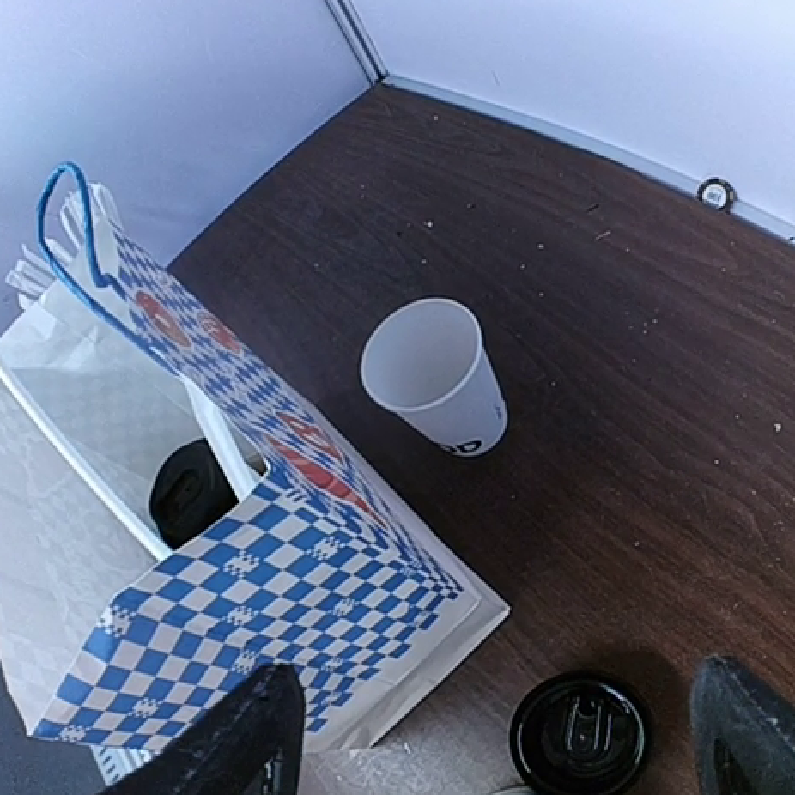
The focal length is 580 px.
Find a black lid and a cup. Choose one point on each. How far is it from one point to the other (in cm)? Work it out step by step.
Black lid: pixel (579, 735), depth ≈ 32.0 cm
Cup: pixel (428, 370), depth ≈ 43.5 cm
Offset across the image ≈ 25.4 cm
Depth offset = 43.5 - 32.0 = 11.5 cm
Straight-line distance = √(offset across the image² + depth offset²) = √(25.4² + 11.5²) = 27.9 cm
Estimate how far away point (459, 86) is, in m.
0.75
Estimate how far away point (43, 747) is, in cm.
43.3
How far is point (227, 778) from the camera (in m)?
0.07
